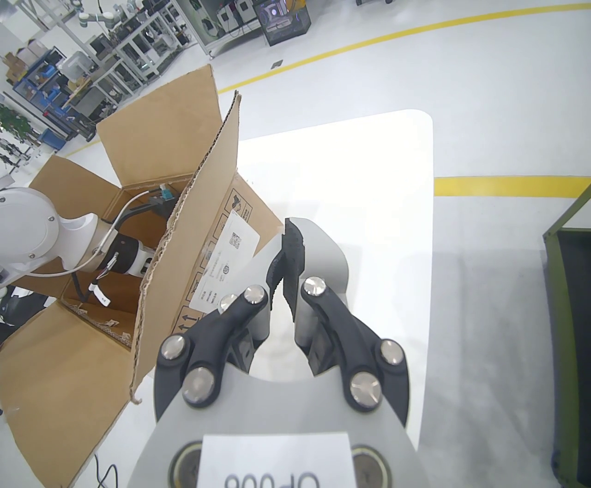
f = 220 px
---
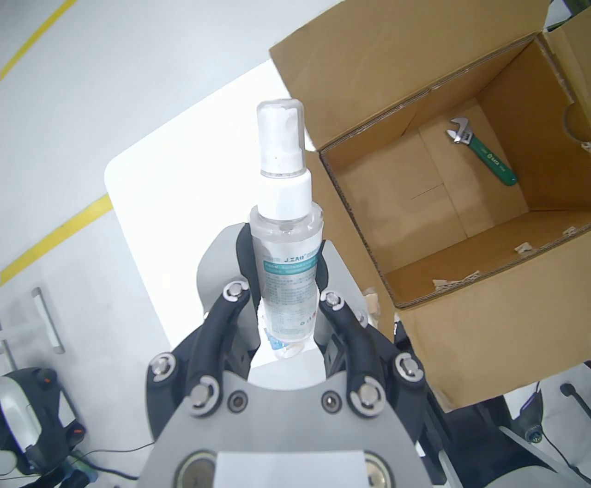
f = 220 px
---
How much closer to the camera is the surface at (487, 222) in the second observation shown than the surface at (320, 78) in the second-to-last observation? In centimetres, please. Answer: 138cm
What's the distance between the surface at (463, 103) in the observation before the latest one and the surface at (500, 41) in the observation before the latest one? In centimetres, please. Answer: 60cm
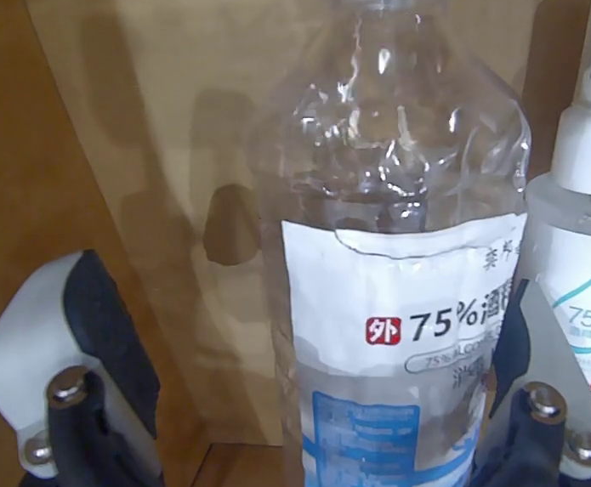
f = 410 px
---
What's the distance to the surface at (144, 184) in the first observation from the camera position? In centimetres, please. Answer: 40cm
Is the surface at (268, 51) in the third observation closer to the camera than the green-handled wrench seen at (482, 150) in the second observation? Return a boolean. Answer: true
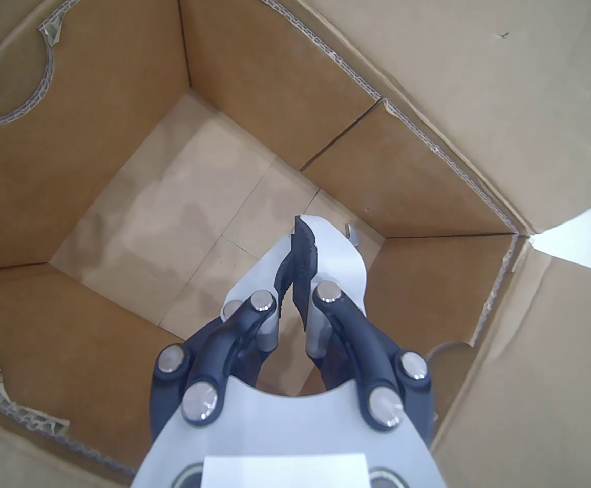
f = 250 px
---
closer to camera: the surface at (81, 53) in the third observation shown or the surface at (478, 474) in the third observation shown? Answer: the surface at (478, 474) in the third observation shown
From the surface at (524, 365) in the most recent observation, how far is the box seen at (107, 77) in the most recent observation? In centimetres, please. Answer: 32cm
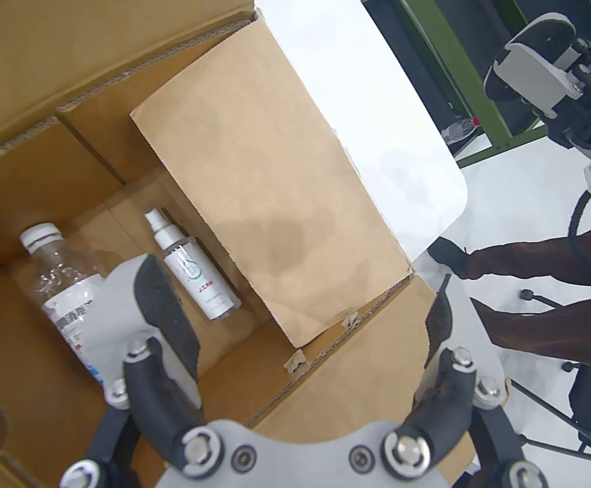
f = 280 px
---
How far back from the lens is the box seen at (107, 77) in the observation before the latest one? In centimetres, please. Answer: 14cm
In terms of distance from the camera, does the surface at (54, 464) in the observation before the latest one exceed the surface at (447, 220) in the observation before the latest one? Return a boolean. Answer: false
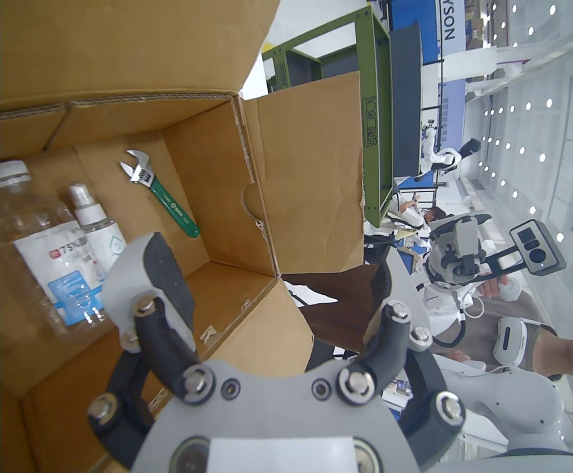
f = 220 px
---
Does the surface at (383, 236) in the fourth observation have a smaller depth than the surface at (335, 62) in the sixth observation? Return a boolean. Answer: true
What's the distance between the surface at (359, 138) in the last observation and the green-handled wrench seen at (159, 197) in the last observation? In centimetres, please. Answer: 27cm
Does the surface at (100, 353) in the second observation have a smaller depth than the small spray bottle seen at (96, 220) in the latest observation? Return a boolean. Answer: false
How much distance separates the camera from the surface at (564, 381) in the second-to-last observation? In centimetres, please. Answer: 140cm
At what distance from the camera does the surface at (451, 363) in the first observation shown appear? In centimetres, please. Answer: 67cm
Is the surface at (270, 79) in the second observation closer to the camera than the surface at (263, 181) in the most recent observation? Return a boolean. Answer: false
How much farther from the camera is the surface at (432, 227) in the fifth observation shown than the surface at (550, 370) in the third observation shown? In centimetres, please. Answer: 32cm
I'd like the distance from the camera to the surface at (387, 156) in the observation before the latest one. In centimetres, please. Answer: 42cm
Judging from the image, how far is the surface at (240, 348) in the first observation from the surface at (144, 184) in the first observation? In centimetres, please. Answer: 43cm
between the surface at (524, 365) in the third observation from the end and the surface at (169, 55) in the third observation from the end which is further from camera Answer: the surface at (169, 55) in the third observation from the end
